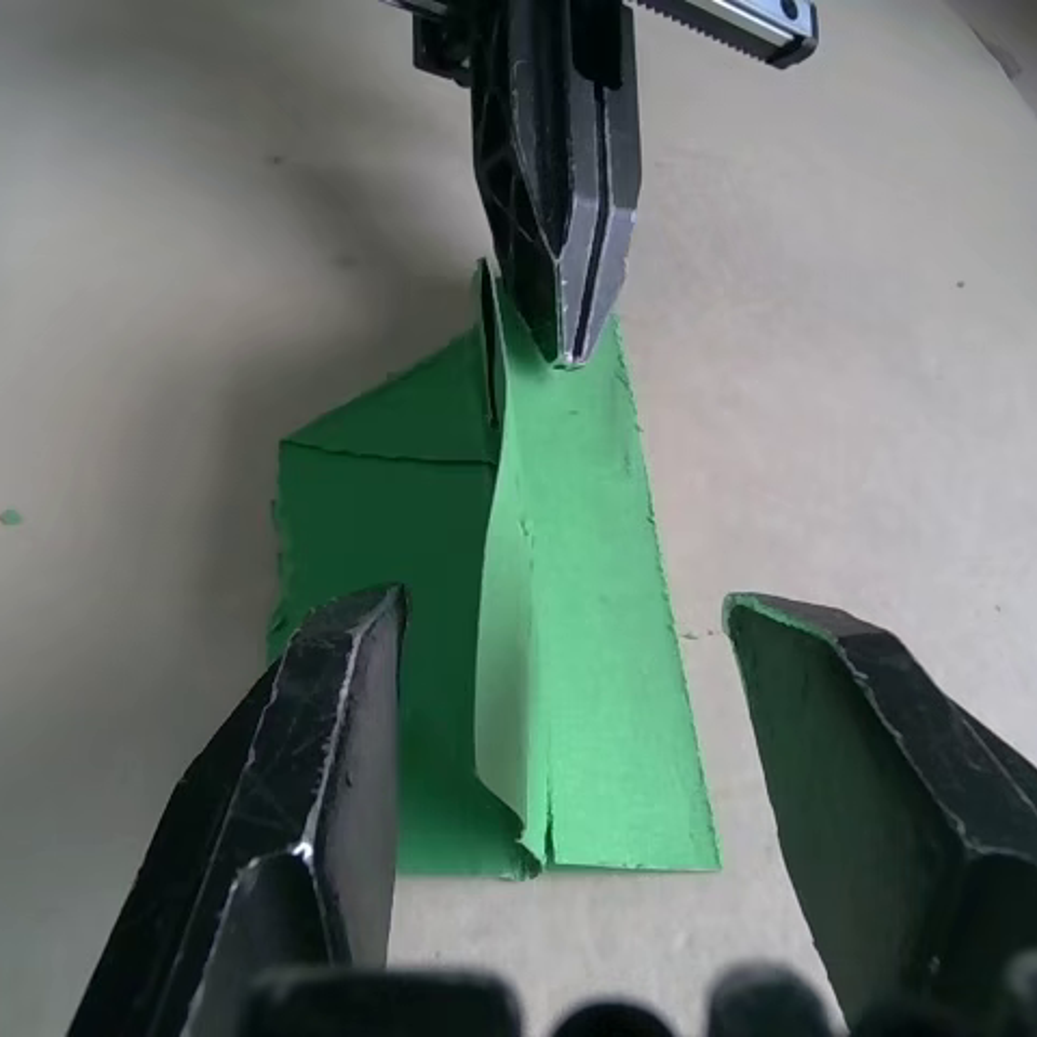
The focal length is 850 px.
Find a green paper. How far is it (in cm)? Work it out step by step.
Position in the image: (543, 452)
Edge pixels: (421, 364), (518, 875)
Span in pixels = √((518 - 421)² + (875 - 364)²) = 520 px
True span ≈ 9.1 cm
Depth = focal length × true span / span in pixels = 850 × 9.1 / 520 = 14.9 cm
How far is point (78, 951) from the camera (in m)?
0.106
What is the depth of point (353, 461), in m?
0.147
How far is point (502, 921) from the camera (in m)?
0.121
